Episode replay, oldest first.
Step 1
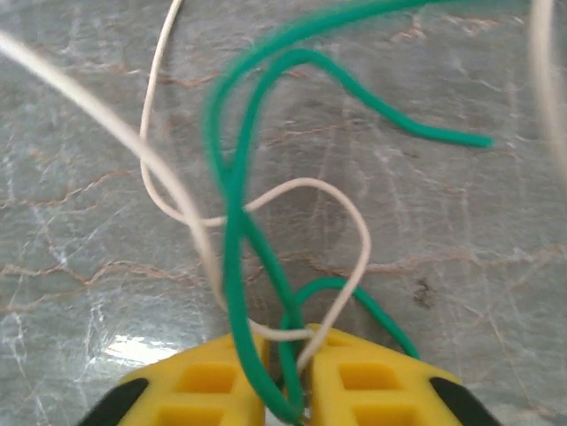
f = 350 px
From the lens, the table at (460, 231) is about 9.7 cm away.
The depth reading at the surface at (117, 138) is 9.5 cm.
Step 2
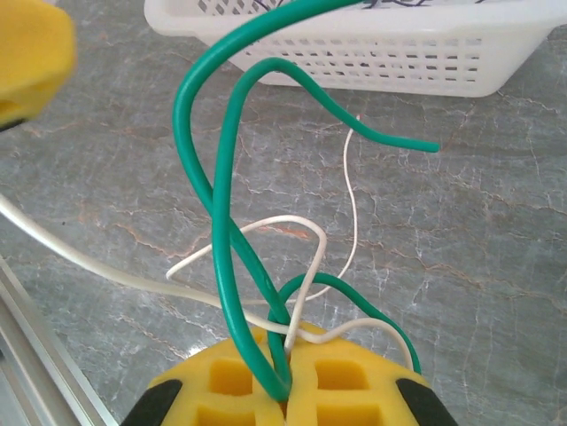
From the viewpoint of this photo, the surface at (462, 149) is 22.9 cm away.
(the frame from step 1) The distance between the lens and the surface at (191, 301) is 9.9 cm.
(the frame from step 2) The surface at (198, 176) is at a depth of 7.0 cm.
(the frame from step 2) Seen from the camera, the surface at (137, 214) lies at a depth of 31.6 cm.
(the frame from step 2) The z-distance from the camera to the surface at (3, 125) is 10.6 cm.
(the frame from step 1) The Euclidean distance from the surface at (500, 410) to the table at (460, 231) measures 5.5 cm.
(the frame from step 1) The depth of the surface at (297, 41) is 9.2 cm.
